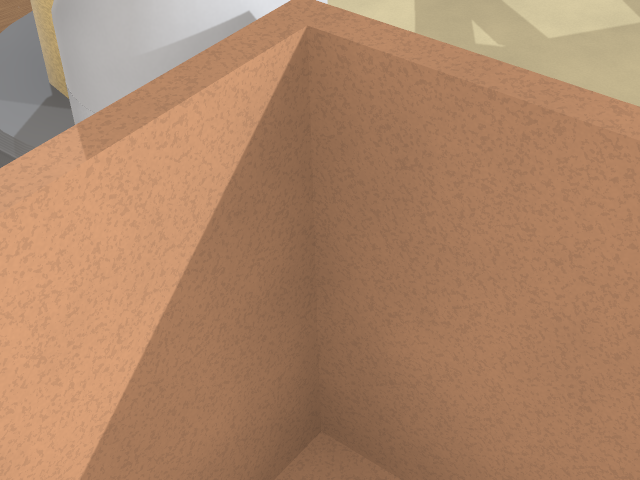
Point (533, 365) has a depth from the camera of 18.8 centimetres.
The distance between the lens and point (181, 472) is 20.4 centimetres.
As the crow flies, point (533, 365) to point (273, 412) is 6.7 centimetres.
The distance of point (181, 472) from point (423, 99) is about 9.4 centimetres.
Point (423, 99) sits 17.0 centimetres from the camera.
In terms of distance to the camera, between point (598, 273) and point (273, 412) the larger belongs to point (273, 412).
